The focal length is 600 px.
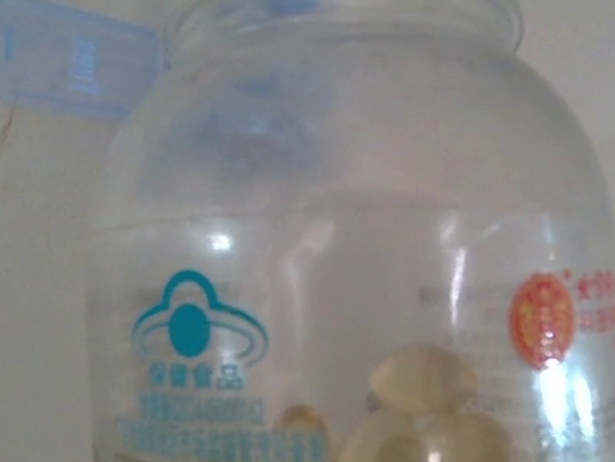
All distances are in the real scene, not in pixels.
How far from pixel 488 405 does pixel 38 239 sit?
0.176 m

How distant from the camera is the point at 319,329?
53mm

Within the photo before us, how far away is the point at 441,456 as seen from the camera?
4.9 cm

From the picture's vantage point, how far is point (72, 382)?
0.186 metres

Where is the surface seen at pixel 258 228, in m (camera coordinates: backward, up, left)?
(-0.055, 0.000, 0.004)

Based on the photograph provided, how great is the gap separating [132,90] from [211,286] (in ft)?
0.517

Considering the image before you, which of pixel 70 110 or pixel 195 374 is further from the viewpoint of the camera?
pixel 70 110

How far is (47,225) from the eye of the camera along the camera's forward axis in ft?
0.641

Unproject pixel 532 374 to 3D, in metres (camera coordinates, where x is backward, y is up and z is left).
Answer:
(-0.052, -0.013, -0.020)

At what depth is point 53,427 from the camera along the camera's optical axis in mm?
185

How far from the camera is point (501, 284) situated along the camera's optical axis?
0.053 metres

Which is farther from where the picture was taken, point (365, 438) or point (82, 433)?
point (82, 433)

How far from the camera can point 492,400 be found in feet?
0.166

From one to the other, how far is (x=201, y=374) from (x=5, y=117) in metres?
0.181

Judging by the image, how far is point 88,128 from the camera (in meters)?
0.198

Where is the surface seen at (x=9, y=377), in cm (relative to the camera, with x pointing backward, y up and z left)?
(-19.0, -4.5, 9.2)

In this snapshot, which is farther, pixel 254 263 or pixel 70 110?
pixel 70 110

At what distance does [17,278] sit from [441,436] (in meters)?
0.177

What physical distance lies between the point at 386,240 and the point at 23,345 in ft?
0.558

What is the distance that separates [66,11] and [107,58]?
0.022 m

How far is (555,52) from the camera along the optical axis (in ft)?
0.566
